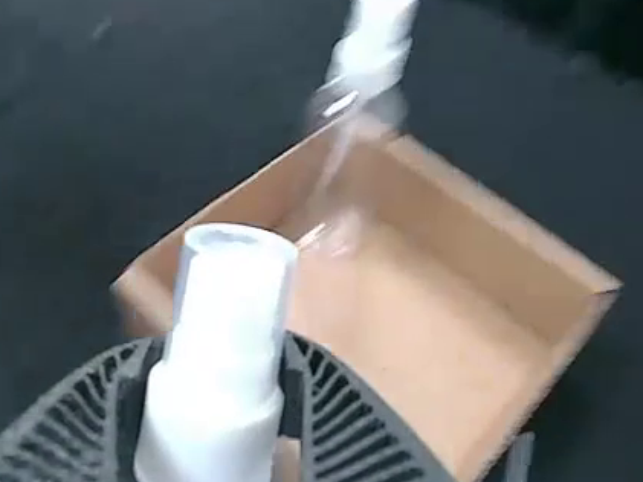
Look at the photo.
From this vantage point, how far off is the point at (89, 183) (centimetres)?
41.0 centimetres
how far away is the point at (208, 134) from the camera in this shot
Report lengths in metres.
0.446 metres
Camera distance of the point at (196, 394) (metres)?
0.115 metres
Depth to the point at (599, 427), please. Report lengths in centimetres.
35.6 centimetres
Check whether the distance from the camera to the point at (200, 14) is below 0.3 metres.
no
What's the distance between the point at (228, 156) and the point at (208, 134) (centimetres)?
2.3 centimetres
